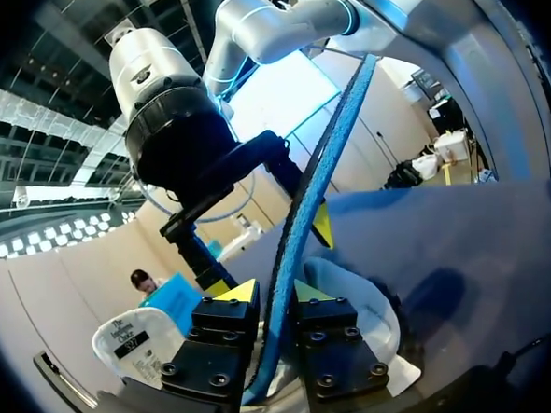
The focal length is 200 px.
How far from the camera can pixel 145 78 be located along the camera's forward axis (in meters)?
0.127

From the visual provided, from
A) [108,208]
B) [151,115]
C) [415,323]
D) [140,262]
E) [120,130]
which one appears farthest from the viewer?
[108,208]

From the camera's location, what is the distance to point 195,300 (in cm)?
60.8

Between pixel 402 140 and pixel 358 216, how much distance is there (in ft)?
7.691

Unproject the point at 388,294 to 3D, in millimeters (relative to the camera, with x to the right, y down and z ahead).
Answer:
(128, 99, 180)

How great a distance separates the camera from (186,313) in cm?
50.2

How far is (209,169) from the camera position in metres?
0.146

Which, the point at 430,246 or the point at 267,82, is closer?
the point at 430,246

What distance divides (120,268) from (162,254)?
2.353ft

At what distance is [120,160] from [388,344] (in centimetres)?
616.2

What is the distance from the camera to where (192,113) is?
0.094 meters

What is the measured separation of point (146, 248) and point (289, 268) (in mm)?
2947

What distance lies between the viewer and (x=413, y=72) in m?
1.617

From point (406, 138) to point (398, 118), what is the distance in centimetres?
27.7

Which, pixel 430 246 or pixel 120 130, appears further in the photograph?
pixel 120 130

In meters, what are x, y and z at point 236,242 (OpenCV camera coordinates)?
(-0.373, 0.352, 1.861)

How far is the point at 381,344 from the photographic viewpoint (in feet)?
0.270

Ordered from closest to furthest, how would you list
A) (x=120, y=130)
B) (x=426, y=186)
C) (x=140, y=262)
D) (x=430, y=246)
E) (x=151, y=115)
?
(x=151, y=115) < (x=430, y=246) < (x=426, y=186) < (x=140, y=262) < (x=120, y=130)

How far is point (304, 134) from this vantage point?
2.036 m

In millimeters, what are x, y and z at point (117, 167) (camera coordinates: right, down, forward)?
(-4516, -1110, 4221)

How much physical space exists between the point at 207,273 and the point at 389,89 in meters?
2.869

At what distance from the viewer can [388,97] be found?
196.6cm
